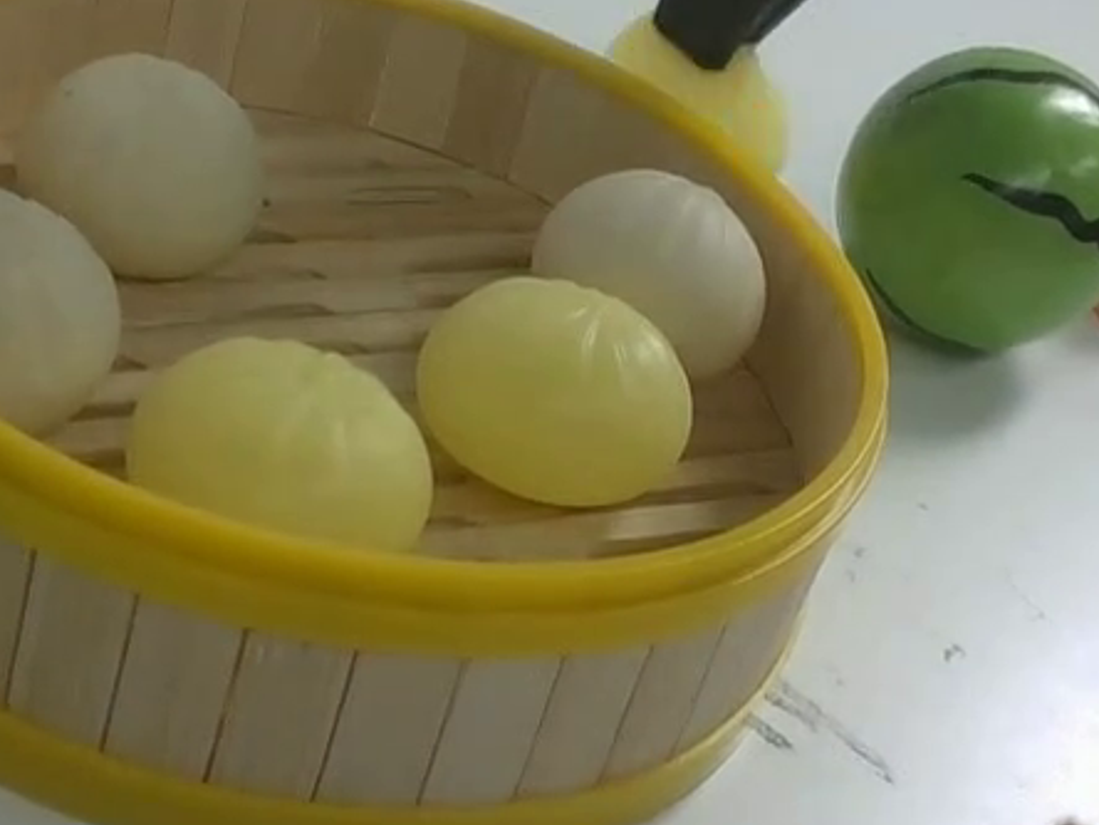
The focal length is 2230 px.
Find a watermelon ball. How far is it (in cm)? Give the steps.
Position in the image: (993, 157)
Edges: (911, 74), (1073, 317)
Apparent size = √((1073 − 911)² + (317 − 74)²) = 292 px
Real size ≈ 7.3 cm
Distance = focal length × real size / apparent size = 2230 × 7.3 / 292 = 55.8 cm
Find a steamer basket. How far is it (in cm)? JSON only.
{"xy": [288, 702], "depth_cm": 36.3}
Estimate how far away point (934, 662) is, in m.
0.48
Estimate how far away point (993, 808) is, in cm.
44.8
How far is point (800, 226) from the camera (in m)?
0.48
